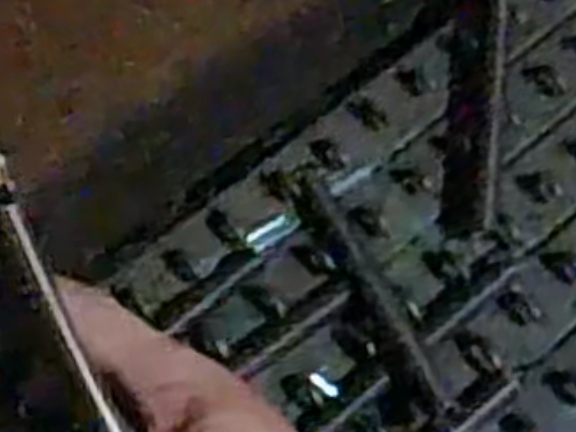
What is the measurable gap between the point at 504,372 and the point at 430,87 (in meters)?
0.22

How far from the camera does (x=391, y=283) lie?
0.83m

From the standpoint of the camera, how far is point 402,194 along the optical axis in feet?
2.89

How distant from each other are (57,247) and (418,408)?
0.26 metres

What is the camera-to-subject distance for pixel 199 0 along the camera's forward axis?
0.86 m

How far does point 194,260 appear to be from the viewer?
0.87 m

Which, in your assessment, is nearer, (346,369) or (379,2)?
(346,369)

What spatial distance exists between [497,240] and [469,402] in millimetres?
116

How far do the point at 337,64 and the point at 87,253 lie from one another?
22.1 centimetres

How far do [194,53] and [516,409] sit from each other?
12.54 inches

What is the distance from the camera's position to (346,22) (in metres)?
0.91

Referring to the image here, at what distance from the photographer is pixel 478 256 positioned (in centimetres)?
85.1

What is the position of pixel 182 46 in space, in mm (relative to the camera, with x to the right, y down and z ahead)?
(-72, -115, 866)

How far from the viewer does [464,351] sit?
2.674 ft

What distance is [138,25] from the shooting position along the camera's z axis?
33.73 inches

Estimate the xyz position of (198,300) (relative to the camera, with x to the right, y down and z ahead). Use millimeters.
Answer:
(-60, 57, 860)

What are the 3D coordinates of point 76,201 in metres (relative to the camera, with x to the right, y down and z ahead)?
(-0.141, -0.010, 0.855)

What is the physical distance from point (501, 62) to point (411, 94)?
68mm

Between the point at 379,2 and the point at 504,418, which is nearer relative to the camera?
the point at 504,418

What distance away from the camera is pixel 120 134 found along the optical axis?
0.86 metres
